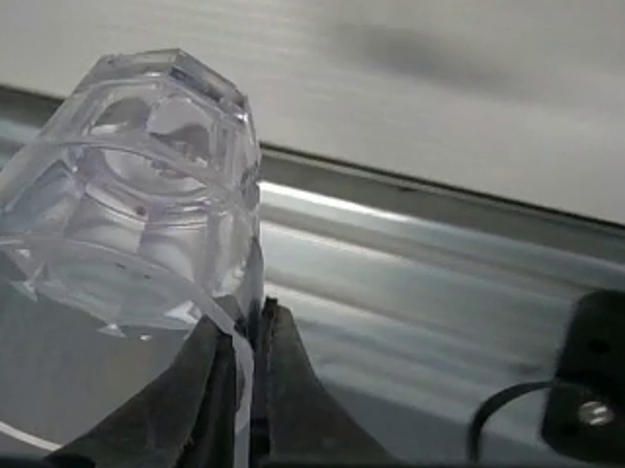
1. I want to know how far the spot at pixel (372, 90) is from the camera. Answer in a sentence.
From the lens, the spot at pixel (372, 90) is about 0.235 metres away.
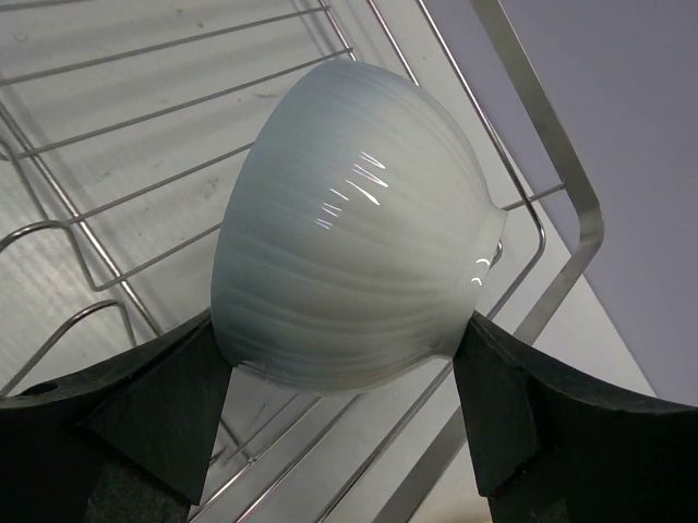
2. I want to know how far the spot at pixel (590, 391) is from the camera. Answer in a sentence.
From the lens, the spot at pixel (590, 391) is about 0.074 metres away.
